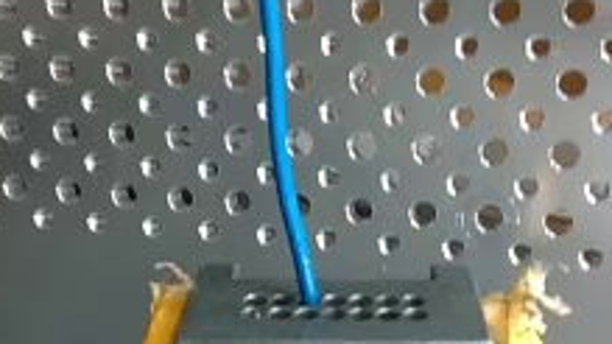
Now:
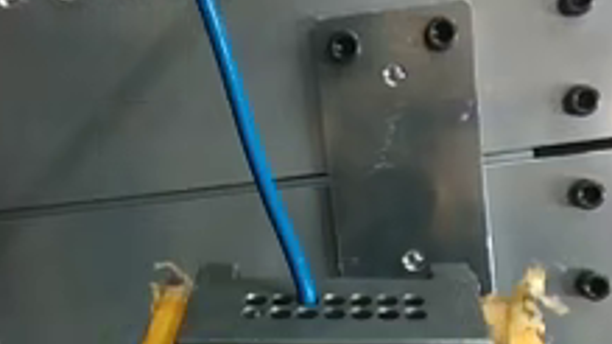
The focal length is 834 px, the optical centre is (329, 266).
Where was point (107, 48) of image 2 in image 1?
out of view
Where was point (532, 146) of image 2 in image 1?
out of view
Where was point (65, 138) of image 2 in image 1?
out of view
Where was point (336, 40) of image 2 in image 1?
out of view
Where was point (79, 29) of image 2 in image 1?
out of view
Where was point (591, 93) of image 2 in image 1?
out of view
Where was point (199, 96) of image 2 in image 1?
out of view
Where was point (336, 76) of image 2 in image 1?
out of view
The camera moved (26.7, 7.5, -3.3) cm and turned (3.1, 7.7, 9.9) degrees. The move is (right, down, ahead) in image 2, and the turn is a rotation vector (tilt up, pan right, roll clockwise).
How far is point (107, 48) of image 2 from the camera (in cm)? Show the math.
Same point in image 1: out of view, so can't triangulate
Estimated depth ≈ 27.7 cm
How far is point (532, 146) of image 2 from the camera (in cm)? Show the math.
Same point in image 1: out of view, so can't triangulate
Estimated depth ≈ 27.3 cm
